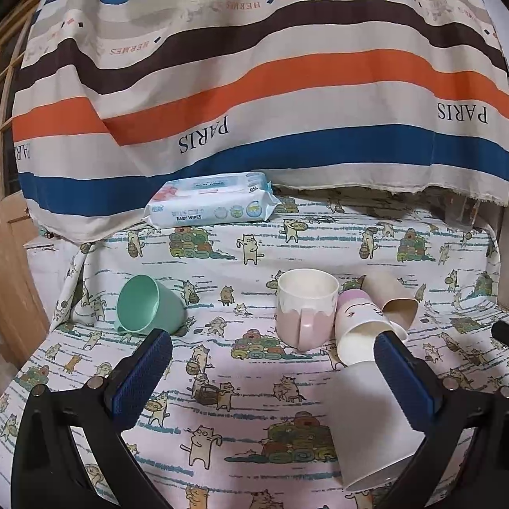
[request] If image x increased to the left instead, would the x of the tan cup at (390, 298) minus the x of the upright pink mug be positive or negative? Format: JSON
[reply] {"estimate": "negative"}
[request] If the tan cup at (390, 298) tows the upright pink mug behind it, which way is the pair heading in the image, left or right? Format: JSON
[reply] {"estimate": "right"}
